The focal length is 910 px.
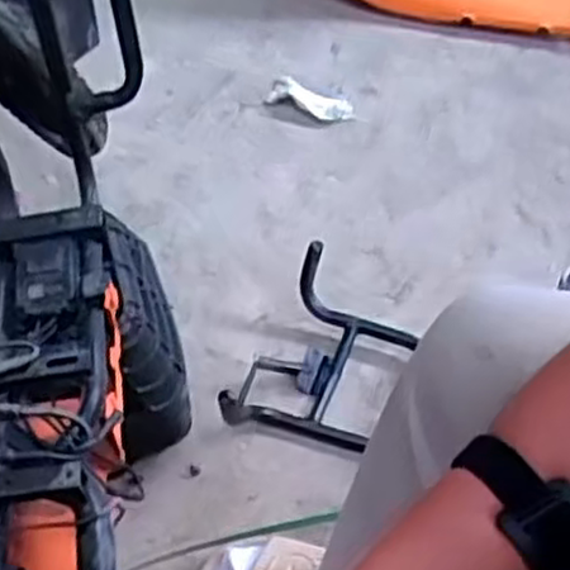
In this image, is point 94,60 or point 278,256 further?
point 94,60

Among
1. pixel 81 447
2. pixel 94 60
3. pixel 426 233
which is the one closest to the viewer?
pixel 81 447

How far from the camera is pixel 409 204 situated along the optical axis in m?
1.293

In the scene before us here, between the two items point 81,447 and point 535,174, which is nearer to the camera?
point 81,447

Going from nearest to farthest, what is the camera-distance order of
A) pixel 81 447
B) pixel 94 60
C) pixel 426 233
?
pixel 81 447, pixel 426 233, pixel 94 60

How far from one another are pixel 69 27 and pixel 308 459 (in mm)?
787

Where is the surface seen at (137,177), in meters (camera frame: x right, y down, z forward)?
(-0.220, -0.156, 1.357)

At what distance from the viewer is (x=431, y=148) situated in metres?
1.349

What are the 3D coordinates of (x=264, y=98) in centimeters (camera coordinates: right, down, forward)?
(-3.5, -28.1, 143.4)

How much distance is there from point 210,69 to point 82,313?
28.21 inches

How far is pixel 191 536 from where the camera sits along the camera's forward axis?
0.985m

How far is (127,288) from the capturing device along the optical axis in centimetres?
95.6

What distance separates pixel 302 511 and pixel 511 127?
667mm

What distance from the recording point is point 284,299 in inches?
48.18

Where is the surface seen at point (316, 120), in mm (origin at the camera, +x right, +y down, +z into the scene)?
(43, -241, 1411)

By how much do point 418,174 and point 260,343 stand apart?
343 millimetres

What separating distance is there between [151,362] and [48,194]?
476 millimetres

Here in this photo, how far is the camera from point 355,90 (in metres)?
1.448

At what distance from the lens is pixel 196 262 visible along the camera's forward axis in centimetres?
127.8

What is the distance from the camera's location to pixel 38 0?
2.635ft

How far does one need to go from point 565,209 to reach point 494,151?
5.23 inches

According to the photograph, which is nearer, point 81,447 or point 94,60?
point 81,447

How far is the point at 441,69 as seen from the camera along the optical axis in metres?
1.450
